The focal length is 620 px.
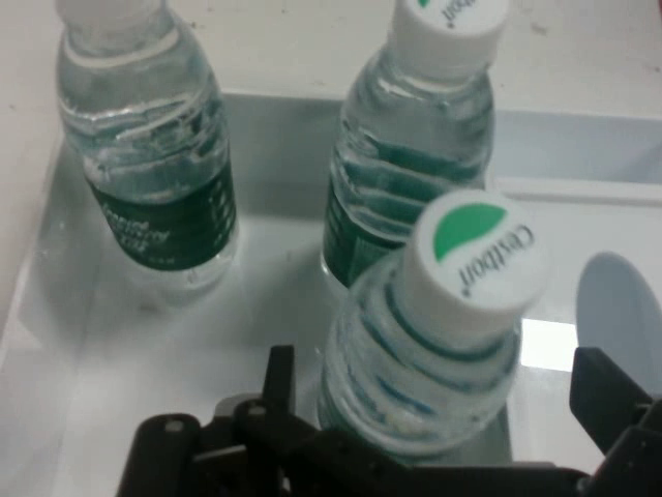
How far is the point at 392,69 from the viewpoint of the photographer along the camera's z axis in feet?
0.640

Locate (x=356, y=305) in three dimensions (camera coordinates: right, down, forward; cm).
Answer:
(0.7, 1.7, 18.3)

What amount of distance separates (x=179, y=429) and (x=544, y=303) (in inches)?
7.21

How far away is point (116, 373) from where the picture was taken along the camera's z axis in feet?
0.997

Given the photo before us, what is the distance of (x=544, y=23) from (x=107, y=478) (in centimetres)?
39.0

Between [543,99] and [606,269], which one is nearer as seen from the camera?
[606,269]

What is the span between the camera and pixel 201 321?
318mm

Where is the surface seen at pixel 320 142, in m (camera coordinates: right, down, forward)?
(-0.006, -0.054, 0.321)

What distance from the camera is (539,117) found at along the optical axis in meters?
0.304

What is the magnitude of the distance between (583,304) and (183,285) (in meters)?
0.185

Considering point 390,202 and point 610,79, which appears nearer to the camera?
point 390,202

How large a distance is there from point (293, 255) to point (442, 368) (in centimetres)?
18.4

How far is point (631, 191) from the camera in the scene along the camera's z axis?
282mm

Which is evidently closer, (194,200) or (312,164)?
(194,200)

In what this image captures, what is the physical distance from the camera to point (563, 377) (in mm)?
245

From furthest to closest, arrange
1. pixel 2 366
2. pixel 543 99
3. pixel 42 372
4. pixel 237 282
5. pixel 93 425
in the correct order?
pixel 543 99 → pixel 237 282 → pixel 93 425 → pixel 42 372 → pixel 2 366

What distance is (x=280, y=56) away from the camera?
0.406m

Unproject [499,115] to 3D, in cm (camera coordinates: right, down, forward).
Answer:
(8.1, -6.4, 30.3)

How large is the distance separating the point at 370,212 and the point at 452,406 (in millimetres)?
89

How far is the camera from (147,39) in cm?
19.6

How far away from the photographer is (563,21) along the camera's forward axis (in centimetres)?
43.8

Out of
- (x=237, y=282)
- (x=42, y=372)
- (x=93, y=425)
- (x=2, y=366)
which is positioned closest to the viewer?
(x=2, y=366)

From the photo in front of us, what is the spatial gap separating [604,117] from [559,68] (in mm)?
129
